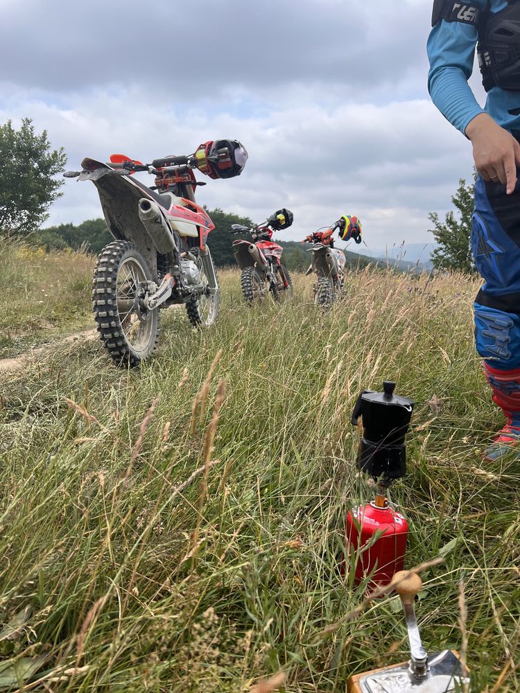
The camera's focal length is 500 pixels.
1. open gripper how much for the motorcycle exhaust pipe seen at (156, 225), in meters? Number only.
0.12
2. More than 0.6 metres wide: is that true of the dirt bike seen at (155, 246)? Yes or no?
yes
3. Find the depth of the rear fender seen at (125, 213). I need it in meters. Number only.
2.81
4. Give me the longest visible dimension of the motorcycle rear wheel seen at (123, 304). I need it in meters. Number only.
0.62
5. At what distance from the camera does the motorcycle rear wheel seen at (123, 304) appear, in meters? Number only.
2.54
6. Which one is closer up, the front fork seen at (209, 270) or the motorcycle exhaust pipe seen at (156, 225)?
motorcycle exhaust pipe
